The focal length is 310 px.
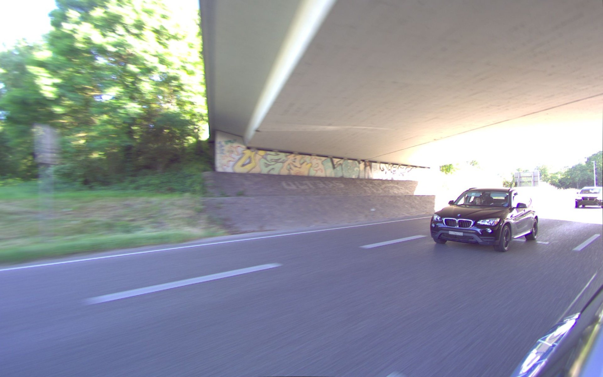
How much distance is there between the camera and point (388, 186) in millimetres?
31437

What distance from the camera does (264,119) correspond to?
16.5 metres

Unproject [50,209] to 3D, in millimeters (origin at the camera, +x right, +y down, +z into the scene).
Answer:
(-8588, 809, 10852)

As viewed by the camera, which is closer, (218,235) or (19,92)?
(218,235)

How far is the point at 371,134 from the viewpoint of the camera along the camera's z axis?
69.1 feet

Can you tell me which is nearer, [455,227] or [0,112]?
[455,227]

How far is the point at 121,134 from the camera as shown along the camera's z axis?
50.6 ft

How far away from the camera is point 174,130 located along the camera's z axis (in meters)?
18.0

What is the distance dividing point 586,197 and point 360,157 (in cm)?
1844

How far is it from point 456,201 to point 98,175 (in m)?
17.8

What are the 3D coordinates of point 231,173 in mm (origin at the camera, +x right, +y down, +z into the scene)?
(-4535, -739, 21571)

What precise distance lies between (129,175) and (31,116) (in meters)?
5.32

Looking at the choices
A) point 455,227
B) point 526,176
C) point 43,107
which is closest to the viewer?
point 455,227

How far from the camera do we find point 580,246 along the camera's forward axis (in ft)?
26.0

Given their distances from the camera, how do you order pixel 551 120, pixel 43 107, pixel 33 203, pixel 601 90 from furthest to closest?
pixel 551 120 > pixel 43 107 > pixel 601 90 > pixel 33 203

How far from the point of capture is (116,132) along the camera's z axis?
1536 cm

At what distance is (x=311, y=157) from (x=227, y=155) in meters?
8.36

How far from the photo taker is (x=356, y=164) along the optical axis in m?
32.3

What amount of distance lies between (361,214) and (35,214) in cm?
1544

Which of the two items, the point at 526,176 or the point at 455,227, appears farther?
the point at 526,176

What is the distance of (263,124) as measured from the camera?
17564 millimetres

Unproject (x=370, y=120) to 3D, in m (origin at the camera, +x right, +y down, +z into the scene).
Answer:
(4.03, -3.43, 17.28)

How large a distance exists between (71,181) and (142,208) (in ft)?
22.1
